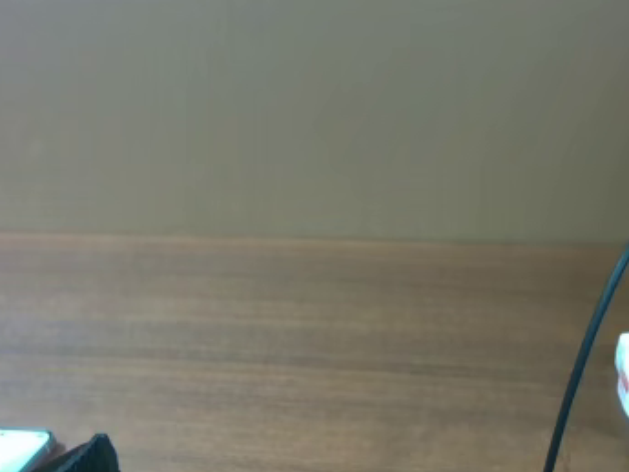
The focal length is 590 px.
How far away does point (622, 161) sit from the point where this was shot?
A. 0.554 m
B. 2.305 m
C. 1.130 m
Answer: A
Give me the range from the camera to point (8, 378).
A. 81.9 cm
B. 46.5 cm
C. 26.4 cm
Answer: B
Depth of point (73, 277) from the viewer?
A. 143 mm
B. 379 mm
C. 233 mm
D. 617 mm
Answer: D
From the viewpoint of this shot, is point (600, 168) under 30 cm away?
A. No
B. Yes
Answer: A
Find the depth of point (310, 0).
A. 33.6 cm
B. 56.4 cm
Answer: B
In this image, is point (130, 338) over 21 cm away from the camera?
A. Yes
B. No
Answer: A
